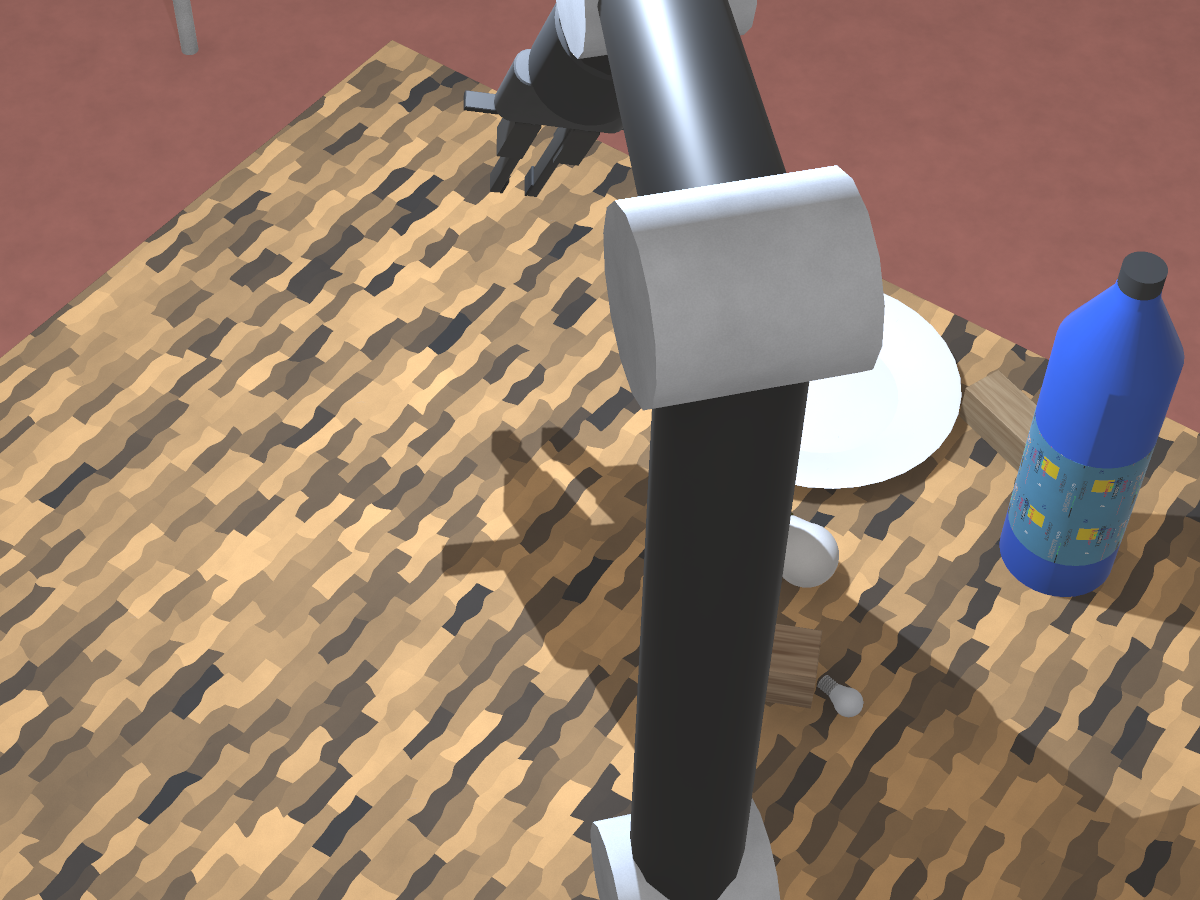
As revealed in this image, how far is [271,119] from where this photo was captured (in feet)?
10.83

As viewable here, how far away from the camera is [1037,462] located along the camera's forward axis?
1.47 m

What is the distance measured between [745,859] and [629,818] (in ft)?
0.25

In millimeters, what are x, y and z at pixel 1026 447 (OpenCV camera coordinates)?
(313, -2, 1492)

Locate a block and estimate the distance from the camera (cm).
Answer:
(793, 666), 145.7 cm

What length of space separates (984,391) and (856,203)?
0.85 m

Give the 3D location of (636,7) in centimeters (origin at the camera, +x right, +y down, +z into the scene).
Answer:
(1.8, -21.9, 100.5)

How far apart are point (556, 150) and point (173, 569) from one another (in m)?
0.47

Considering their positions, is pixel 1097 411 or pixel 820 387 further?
pixel 820 387

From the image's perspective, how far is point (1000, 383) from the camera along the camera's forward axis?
64.72 inches

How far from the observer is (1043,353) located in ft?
9.84

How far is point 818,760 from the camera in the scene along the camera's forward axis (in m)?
1.46

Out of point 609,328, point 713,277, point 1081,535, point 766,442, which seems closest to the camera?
point 713,277

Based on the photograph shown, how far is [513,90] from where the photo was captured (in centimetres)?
124.6

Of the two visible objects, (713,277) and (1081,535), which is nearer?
(713,277)

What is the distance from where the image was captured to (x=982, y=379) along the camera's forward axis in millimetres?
1646

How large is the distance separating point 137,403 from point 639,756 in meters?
0.72

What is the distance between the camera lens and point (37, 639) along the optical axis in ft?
4.96
